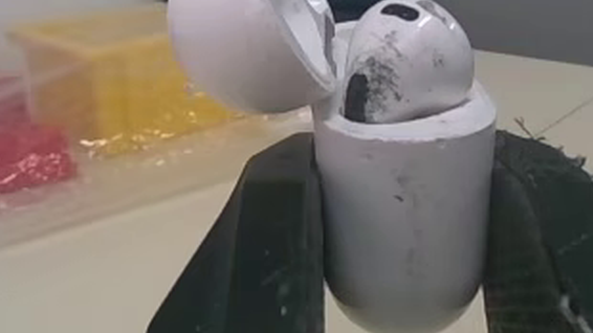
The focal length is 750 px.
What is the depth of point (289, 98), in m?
0.079
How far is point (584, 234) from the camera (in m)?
0.069
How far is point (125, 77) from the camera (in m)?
0.510
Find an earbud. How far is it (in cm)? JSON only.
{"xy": [410, 52], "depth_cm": 7.8}
